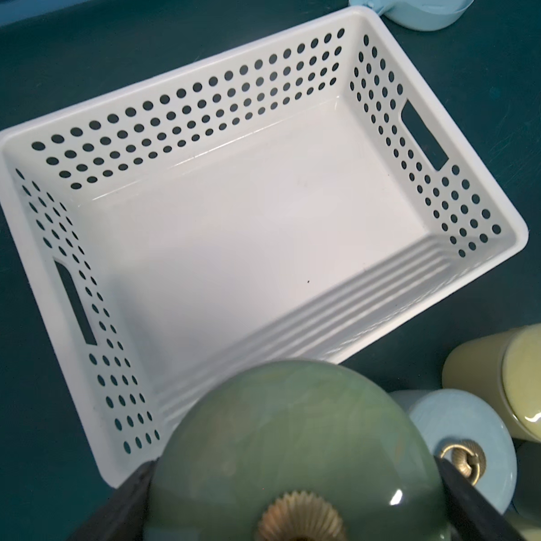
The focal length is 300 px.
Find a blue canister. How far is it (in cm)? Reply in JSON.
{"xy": [462, 429], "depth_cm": 18.8}
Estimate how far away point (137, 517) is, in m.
0.078
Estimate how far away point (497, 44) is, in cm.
38.9
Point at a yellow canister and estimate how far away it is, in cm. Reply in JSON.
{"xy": [534, 370], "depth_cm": 20.3}
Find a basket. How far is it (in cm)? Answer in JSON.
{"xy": [255, 205], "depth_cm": 30.6}
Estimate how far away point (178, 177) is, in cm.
30.6
